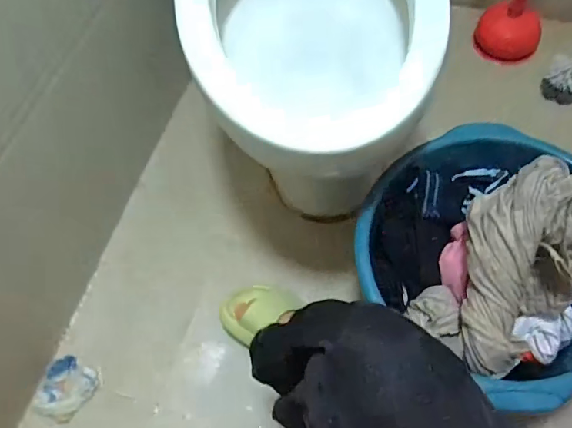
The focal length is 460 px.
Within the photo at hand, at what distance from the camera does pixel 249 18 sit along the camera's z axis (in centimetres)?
74.9

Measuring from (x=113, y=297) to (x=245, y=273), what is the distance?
232 mm

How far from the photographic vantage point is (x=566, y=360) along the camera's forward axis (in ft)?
1.90

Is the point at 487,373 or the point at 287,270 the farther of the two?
the point at 287,270

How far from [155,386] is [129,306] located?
0.15 m

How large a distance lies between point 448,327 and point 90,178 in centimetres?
78.5

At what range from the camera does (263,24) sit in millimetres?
755

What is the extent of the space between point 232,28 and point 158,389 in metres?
0.59

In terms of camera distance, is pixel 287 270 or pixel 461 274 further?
pixel 287 270

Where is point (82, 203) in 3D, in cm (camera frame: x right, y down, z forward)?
(-41.5, -2.0, 99.5)

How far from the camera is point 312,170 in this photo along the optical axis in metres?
0.80

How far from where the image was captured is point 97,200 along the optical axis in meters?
1.01

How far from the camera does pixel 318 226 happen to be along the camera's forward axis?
0.81 meters

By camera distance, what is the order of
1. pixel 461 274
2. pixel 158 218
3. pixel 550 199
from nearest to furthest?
pixel 550 199 → pixel 461 274 → pixel 158 218

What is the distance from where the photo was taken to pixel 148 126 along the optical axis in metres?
1.07

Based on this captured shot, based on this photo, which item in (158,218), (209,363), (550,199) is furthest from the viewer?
(158,218)

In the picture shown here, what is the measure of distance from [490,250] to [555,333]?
0.16 m

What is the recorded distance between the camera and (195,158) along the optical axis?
3.082 ft

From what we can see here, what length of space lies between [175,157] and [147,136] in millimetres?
170

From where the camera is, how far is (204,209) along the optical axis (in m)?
0.94

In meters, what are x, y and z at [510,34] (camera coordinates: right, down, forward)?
(0.472, -0.376, 0.948)

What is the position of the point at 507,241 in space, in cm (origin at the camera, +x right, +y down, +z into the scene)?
(24.8, 3.1, 49.5)

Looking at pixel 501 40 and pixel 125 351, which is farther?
pixel 501 40
